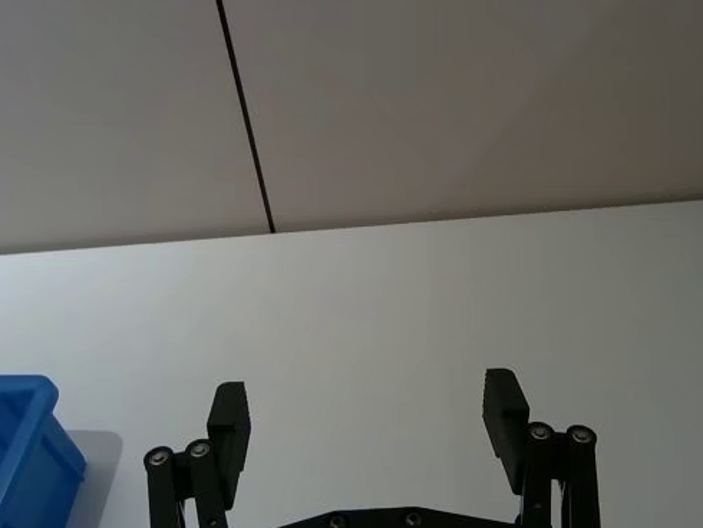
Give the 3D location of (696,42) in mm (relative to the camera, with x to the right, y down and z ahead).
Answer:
(245, -157, 395)

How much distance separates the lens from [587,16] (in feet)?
1.262

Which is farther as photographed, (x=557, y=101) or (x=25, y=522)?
(x=557, y=101)

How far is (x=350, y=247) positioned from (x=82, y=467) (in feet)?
0.830

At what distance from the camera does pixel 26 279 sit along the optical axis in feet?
1.605

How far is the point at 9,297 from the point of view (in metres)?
0.474

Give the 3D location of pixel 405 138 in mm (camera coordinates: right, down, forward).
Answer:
(43, -100, 450)

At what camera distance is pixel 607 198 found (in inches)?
19.14

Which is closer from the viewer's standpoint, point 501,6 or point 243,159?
point 501,6

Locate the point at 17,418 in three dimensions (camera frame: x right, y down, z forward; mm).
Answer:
(-189, 87, 318)

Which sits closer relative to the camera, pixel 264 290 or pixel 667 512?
pixel 667 512

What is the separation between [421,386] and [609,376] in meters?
0.121

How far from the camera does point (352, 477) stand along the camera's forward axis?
1.085 ft

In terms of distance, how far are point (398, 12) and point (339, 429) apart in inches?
11.09

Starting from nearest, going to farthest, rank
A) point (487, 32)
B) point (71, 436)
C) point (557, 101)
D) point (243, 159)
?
point (71, 436)
point (487, 32)
point (557, 101)
point (243, 159)

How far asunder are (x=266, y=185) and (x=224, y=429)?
347 millimetres

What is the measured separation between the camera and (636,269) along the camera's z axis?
43.3cm

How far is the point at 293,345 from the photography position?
0.408 m

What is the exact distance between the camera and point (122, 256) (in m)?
0.501

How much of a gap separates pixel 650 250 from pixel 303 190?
0.938ft

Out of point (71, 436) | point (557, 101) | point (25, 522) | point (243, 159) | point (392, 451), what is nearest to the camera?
point (25, 522)

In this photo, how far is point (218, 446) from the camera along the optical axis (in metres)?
0.153

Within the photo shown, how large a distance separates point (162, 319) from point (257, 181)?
0.450 feet
